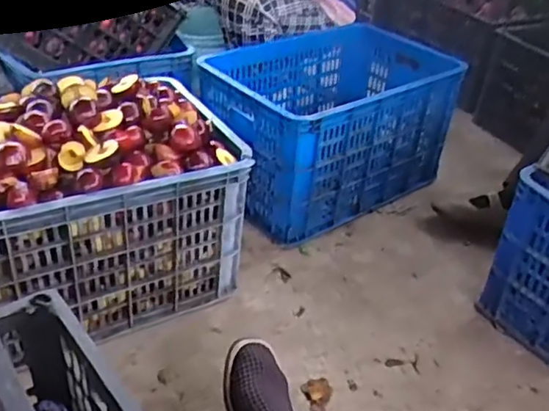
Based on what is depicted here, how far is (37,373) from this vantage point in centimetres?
73.5

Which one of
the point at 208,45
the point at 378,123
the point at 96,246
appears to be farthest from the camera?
the point at 208,45

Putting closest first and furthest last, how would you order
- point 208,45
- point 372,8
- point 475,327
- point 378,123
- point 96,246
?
point 96,246
point 475,327
point 378,123
point 208,45
point 372,8

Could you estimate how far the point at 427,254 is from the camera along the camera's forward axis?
1.30m

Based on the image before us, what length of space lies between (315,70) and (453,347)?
787 millimetres

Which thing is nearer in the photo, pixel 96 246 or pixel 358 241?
pixel 96 246

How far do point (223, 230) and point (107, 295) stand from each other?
0.720 feet

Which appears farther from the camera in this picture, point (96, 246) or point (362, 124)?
point (362, 124)

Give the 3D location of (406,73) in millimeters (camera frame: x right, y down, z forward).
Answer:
(316, -316, 1406)

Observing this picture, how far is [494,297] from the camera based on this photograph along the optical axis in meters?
1.11

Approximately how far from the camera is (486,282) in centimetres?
113.9

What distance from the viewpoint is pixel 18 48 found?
3.965 ft

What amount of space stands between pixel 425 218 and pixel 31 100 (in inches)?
34.53

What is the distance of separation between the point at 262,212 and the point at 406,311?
0.36 m

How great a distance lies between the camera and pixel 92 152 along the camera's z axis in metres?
0.86

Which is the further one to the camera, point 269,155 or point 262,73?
point 262,73

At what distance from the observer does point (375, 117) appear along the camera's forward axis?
1196 millimetres

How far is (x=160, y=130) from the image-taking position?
36.83 inches

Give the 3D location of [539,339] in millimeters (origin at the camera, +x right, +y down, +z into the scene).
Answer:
(477, 241, 1053)

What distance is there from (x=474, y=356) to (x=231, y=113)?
661mm

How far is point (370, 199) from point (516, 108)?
1.504 ft

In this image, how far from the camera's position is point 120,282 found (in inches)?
37.85

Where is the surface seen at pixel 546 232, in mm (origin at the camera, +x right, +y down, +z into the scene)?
(436, 43, 940)
